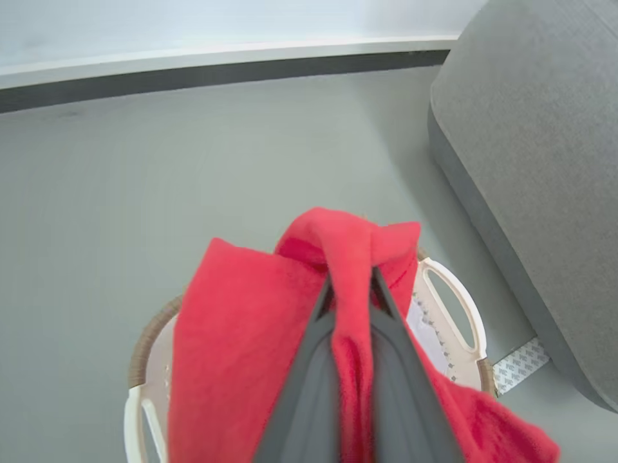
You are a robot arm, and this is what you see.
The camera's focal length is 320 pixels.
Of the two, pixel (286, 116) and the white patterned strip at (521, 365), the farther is pixel (286, 116).
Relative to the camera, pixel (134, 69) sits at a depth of 50.9 centimetres.
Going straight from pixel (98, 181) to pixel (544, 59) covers 58.8 centimetres.
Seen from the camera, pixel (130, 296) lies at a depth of 41.7 centimetres.
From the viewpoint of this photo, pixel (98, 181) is 47.8 centimetres away.
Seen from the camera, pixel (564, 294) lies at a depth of 34.2 centimetres.
